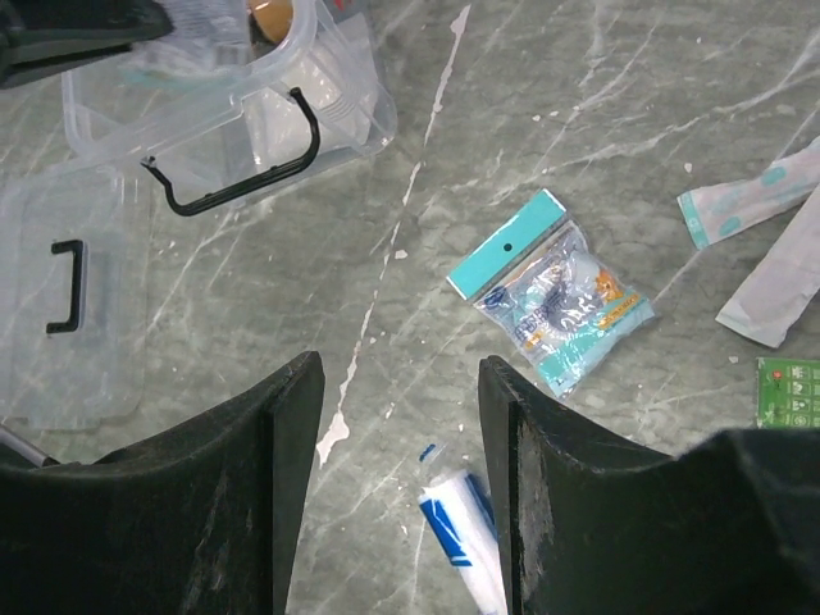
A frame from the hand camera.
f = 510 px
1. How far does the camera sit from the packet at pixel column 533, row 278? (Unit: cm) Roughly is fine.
29 cm
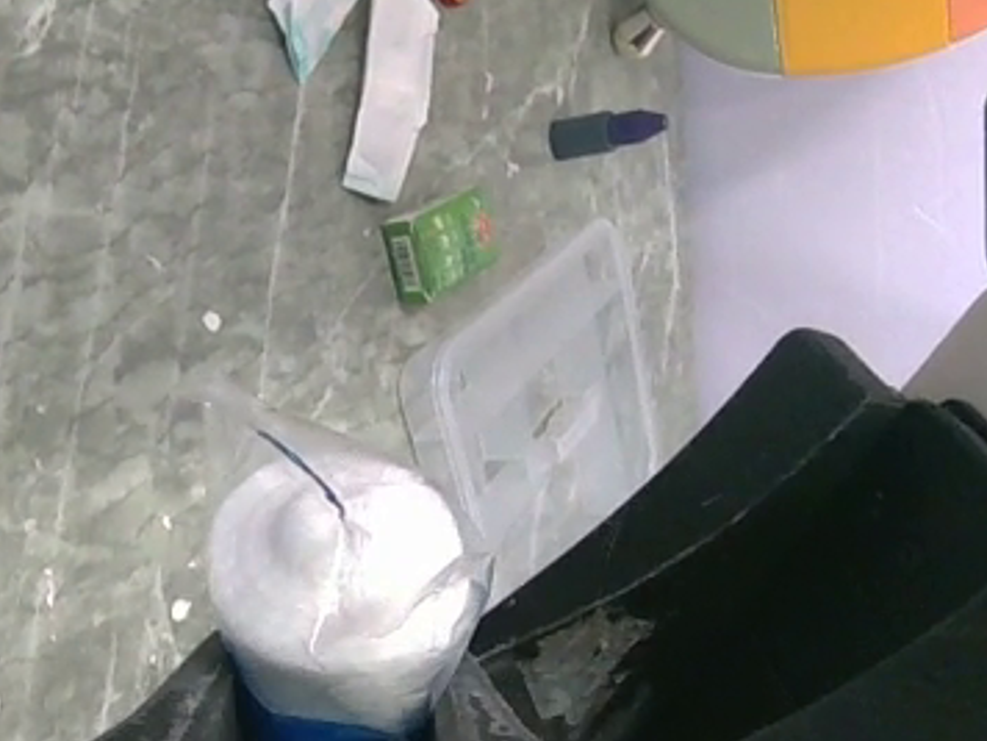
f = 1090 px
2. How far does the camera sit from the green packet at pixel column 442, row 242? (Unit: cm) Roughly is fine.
44 cm
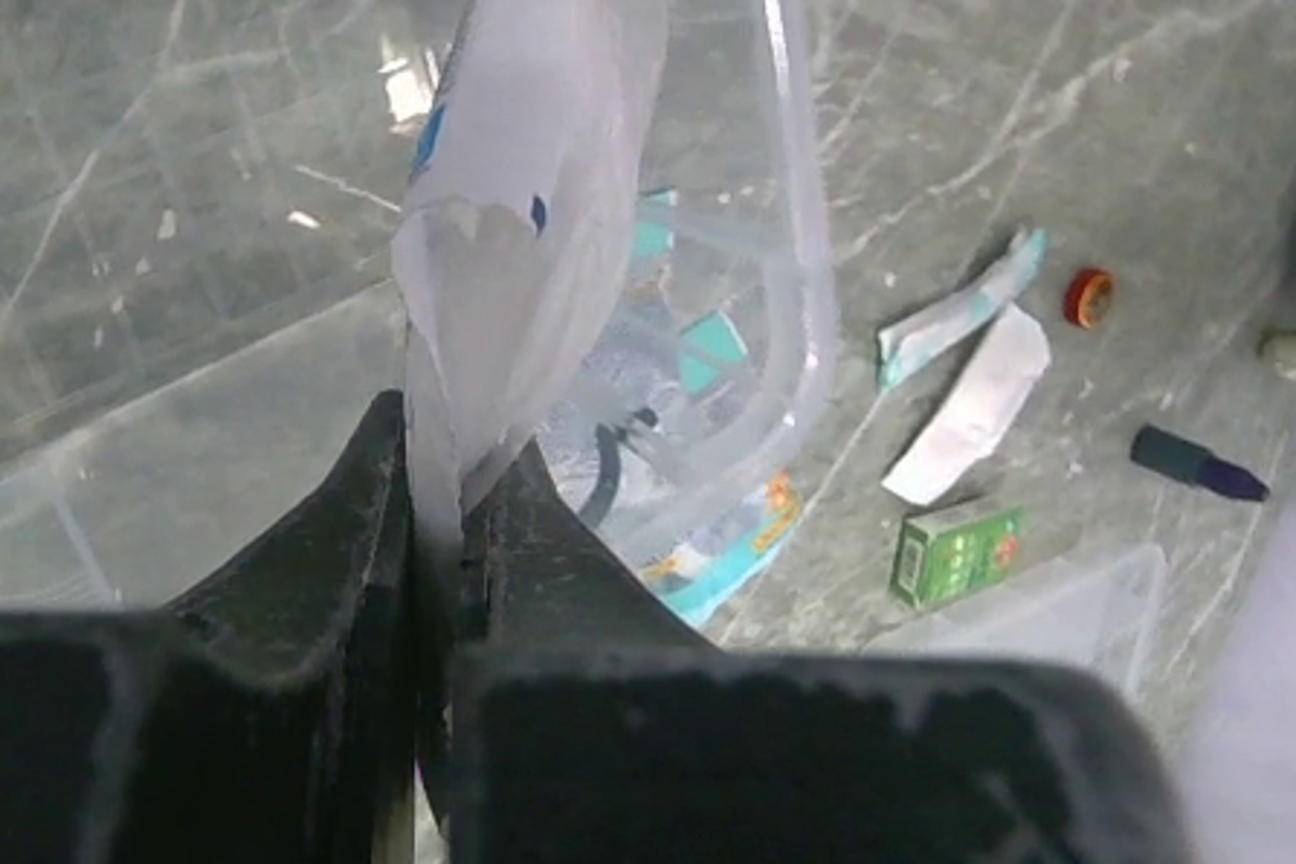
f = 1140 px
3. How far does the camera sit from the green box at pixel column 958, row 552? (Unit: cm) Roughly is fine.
45 cm
